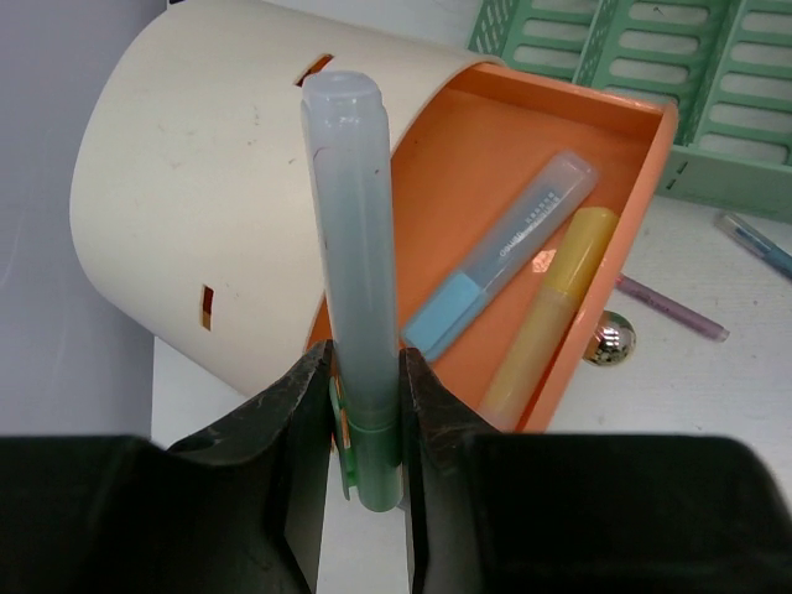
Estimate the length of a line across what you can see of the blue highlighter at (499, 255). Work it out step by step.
Physical size ≈ 2.2 cm
Edges: (482, 240), (517, 271)
Size in the image = √((517 − 482)² + (271 − 240)²) = 47 px
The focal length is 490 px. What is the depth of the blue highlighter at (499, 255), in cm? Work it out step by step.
Depth = focal length × physical size / size in the image = 490 × 2.2 / 47 = 22.9 cm
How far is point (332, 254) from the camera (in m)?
0.102
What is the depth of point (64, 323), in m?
0.474
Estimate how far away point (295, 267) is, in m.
0.189
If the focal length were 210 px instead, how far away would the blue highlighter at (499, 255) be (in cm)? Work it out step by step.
Depth = focal length × physical size / size in the image = 210 × 2.2 / 47 = 9.8 cm
